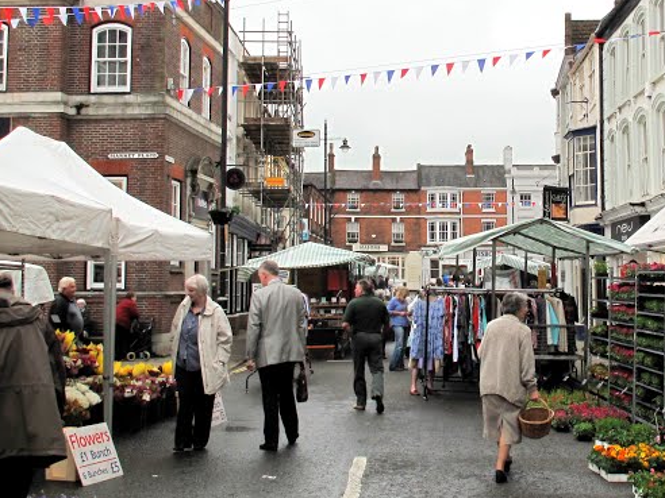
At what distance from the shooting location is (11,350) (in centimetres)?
610

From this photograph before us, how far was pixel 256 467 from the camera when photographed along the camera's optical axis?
10337 millimetres

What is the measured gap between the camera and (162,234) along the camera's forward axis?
13.4 metres

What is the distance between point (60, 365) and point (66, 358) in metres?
4.36

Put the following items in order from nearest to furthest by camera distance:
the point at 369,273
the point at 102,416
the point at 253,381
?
the point at 102,416 < the point at 253,381 < the point at 369,273

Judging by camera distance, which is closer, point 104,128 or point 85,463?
point 85,463

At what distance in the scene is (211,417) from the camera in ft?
39.1

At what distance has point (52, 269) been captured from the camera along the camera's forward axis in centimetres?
2840

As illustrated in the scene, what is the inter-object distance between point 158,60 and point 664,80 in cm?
1349

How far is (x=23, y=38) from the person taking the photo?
93.6 feet

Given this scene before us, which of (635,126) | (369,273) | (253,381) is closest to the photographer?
(253,381)

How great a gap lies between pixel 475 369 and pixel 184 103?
15.2m

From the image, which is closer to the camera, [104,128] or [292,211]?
[104,128]

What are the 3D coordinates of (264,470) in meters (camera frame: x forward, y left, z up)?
(10.17, 0.63, -2.10)

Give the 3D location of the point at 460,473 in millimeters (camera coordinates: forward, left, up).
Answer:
(9907, -1222, -2126)

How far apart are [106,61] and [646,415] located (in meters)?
20.2

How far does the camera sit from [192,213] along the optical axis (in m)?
31.3

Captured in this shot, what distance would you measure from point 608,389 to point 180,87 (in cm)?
1875

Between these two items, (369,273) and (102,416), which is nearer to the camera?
(102,416)

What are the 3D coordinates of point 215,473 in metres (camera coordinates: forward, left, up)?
(10.09, 1.07, -2.09)

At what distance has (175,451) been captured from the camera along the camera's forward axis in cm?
1142

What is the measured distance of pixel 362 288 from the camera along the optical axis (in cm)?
1557

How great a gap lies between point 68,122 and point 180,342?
18.6 meters
